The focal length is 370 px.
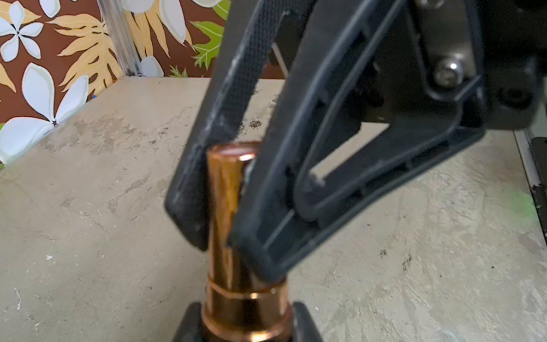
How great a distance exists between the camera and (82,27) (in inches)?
28.05

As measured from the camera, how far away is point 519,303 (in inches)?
12.47

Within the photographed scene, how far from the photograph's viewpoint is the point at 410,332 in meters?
0.310

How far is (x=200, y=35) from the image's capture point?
74.2cm

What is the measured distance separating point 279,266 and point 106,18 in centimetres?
85.1

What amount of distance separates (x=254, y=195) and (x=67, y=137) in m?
0.650

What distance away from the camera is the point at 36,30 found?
619 millimetres

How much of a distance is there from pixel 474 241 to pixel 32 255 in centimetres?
46.4

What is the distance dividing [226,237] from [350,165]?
0.114ft

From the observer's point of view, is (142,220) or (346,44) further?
(142,220)

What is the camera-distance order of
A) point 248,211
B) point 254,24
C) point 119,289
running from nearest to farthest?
1. point 248,211
2. point 254,24
3. point 119,289

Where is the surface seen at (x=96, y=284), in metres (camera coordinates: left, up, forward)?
(0.180, -0.105, 0.378)

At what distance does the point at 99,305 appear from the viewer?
14.15 inches

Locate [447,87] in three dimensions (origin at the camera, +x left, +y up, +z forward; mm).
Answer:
(-45, 21, 97)

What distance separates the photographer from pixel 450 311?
319mm

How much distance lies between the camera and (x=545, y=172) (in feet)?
1.309

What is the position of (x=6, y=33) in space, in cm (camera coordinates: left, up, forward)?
(45.7, 22.0, 57.1)

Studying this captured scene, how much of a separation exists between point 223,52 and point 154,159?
467 mm

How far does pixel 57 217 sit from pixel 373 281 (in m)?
0.380

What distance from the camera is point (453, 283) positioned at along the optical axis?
1.099 feet

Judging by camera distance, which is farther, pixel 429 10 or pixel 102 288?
pixel 102 288

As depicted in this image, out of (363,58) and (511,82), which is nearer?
(363,58)

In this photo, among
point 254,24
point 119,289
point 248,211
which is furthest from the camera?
point 119,289
